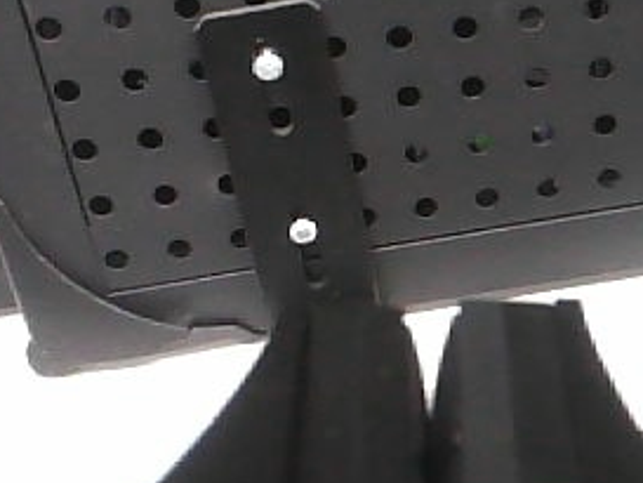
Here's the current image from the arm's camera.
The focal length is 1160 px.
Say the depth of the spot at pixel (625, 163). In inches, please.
11.5 in
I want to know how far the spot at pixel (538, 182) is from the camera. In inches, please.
11.6 in
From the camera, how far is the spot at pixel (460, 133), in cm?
28.6 cm
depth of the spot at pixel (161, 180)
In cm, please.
29.3 cm
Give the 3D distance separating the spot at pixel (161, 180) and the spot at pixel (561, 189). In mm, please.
101 mm
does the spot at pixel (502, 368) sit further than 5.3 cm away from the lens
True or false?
True
